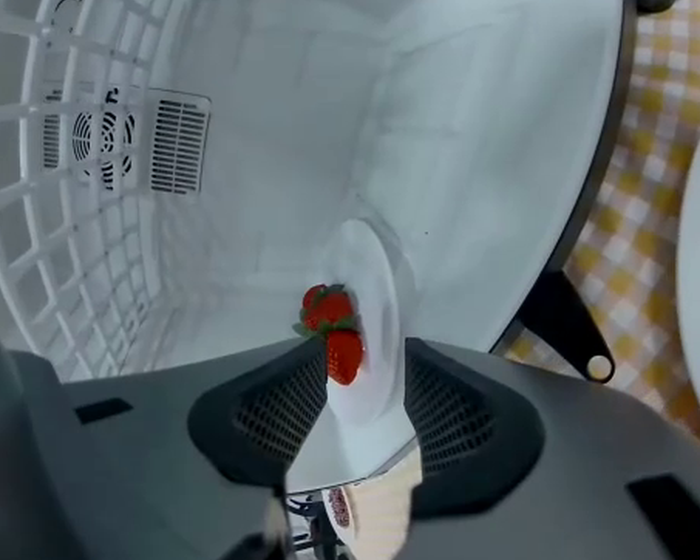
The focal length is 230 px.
Tell me how far into the scene the surface at (462, 334) sits, measured from the camera.
1: 30.4 inches
2: 4.0 inches
3: 15.4 inches
4: 7.8 inches
2

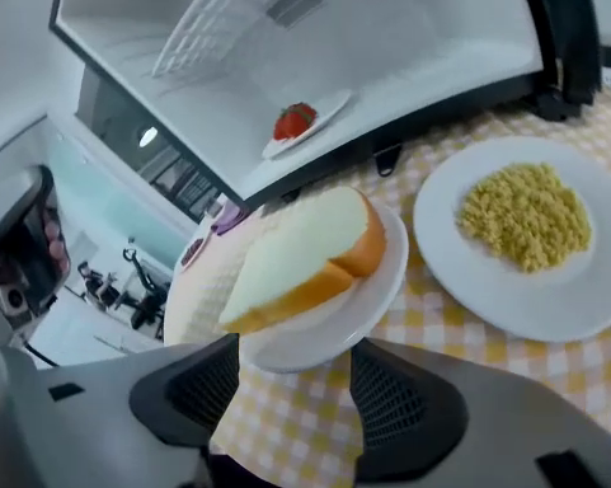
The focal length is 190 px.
Tell me how far into the scene the surface at (139, 225) sits, measured from the camera.
1: 59.4 inches
2: 103.8 inches
1

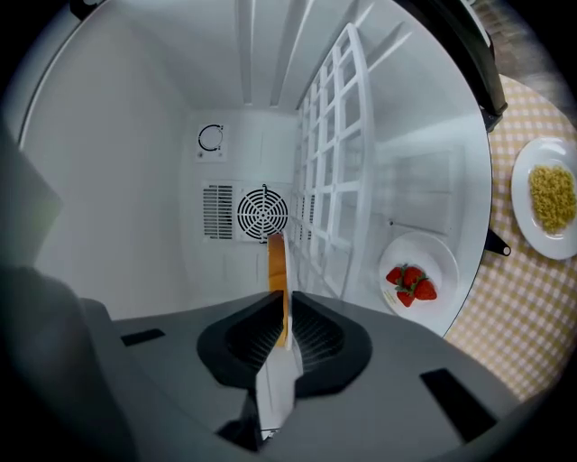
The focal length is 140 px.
Tell me how far into the scene the surface at (299, 109) sits, measured from the camera.
1: 12.2 inches
2: 21.5 inches
3: 6.9 inches
3

